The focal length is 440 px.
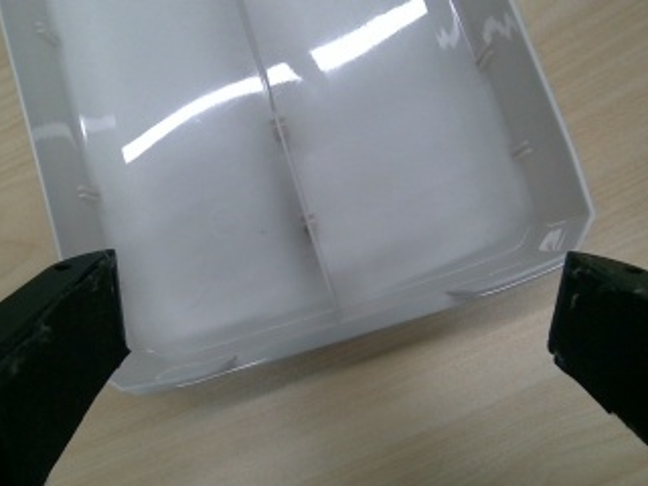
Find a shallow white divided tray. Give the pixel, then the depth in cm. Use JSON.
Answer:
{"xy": [171, 203], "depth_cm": 17.5}

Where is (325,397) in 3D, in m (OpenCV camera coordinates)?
(0.000, 0.058, 0.166)

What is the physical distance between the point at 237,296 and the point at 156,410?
0.181 ft

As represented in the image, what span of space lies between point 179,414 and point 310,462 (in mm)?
54

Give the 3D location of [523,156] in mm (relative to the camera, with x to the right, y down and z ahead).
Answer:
(74, -32, 169)

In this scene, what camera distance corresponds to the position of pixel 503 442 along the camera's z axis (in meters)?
0.16

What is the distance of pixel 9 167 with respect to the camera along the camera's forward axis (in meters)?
0.18

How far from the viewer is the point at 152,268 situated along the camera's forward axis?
173 millimetres

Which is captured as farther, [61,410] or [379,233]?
[379,233]

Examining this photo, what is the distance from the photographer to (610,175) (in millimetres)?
167

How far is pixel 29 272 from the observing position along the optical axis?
17.6 centimetres

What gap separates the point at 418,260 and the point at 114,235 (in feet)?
0.40

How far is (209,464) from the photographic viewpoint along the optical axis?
6.55 inches

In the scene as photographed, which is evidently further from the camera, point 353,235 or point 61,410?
point 353,235

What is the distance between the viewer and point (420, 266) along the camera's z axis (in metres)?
0.17

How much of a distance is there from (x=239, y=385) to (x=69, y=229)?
9.5 centimetres

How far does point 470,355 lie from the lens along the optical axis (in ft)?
0.54
